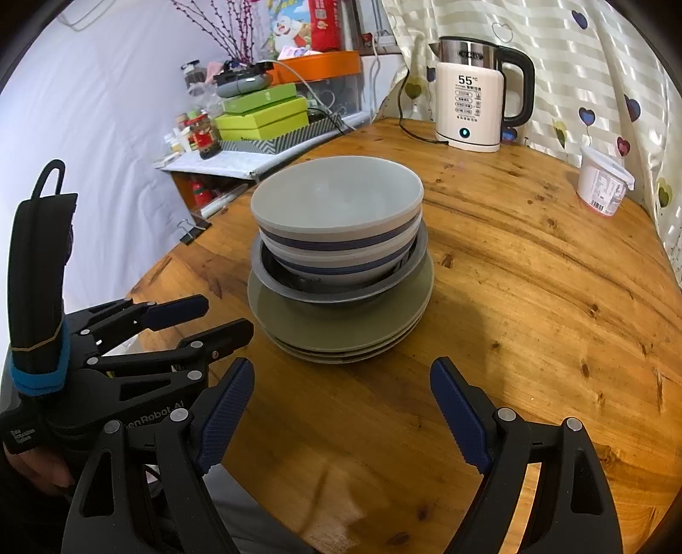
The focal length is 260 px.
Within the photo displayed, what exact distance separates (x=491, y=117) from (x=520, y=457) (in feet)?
1.749

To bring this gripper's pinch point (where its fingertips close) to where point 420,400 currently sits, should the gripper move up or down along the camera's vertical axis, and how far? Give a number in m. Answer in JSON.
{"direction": "down", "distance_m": 0.038}

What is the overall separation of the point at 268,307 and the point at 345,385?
0.079 meters

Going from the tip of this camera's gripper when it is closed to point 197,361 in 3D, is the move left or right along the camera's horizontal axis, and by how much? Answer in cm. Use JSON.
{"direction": "left", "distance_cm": 7.6}

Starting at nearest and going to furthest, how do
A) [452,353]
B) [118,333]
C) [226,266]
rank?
[118,333] → [452,353] → [226,266]

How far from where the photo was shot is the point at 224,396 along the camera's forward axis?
3.23 inches

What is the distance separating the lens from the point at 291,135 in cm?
50.8

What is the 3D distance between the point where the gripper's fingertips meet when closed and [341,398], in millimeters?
57

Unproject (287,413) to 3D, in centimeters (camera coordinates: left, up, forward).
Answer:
(3.7, -8.7, 16.8)

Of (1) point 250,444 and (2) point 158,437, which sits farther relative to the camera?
(1) point 250,444

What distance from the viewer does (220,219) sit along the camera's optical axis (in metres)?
0.358

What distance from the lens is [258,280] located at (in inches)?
8.20

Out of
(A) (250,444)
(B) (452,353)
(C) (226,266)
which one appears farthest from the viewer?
(C) (226,266)

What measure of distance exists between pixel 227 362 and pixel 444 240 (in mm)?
240

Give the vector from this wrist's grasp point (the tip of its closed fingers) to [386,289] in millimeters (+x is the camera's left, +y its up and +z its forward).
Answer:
(-25, 36, 16)

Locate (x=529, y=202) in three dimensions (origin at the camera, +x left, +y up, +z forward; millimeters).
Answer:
(-270, 125, 288)

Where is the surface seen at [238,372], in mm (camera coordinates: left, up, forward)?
(41, -33, 96)

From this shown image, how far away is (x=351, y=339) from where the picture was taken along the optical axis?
164mm

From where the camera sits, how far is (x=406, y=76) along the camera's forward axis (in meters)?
0.460

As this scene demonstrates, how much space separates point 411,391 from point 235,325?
12.4 cm

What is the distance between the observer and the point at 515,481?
0.041 meters

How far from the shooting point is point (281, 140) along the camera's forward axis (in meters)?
0.497

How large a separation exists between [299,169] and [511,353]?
220 mm

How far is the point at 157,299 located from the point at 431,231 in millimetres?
333

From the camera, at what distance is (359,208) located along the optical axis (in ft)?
0.597

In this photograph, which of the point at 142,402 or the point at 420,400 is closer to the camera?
the point at 142,402

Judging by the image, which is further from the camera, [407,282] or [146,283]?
[146,283]
